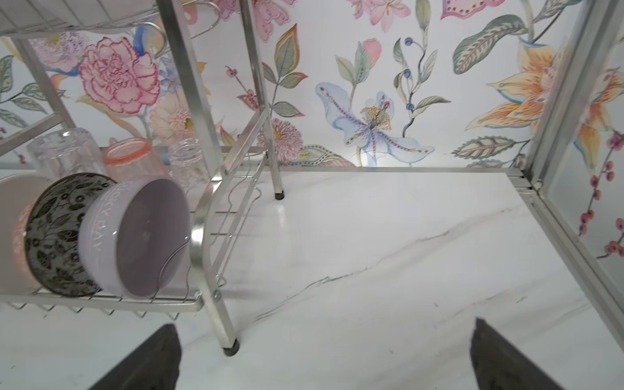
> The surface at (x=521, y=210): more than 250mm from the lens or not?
yes
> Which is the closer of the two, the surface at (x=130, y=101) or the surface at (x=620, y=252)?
the surface at (x=620, y=252)
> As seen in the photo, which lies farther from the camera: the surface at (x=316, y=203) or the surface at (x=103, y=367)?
the surface at (x=316, y=203)
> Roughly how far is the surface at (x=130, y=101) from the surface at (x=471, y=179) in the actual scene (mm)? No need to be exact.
643mm
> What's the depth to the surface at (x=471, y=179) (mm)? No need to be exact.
488mm
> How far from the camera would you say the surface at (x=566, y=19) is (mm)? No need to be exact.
388mm
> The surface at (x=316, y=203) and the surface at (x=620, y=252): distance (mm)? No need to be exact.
405mm
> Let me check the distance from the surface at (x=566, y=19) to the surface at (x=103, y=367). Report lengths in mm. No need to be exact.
693mm
